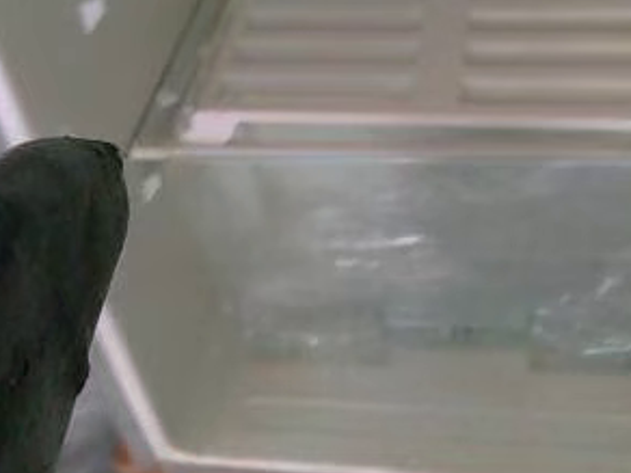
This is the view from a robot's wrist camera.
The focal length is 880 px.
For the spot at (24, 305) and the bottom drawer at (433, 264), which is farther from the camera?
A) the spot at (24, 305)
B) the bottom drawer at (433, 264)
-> B
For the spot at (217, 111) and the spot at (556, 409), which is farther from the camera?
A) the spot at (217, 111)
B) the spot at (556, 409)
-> B
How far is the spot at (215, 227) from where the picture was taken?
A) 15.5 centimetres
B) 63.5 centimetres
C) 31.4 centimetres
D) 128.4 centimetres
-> B
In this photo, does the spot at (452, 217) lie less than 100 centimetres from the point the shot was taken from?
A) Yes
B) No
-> A
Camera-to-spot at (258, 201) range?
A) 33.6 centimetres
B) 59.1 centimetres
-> B
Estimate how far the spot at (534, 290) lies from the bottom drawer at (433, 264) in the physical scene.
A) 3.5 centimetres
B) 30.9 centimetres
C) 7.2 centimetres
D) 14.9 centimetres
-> C
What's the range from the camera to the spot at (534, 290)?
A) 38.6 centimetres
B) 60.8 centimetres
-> B
